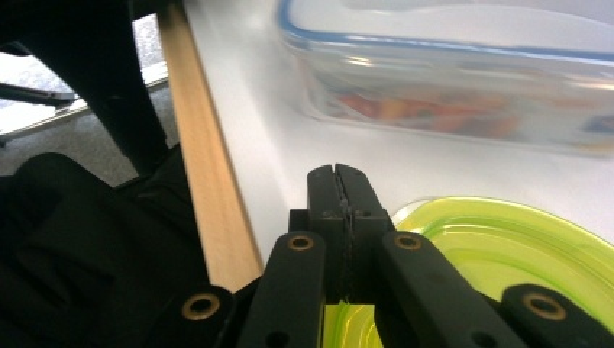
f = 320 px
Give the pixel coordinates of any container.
x=451, y=65
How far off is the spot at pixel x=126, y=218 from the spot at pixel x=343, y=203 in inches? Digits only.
6.5
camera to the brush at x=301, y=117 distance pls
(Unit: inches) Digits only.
no brush in view
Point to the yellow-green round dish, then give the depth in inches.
x=509, y=247, 5.2 inches
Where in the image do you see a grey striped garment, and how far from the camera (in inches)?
not in frame
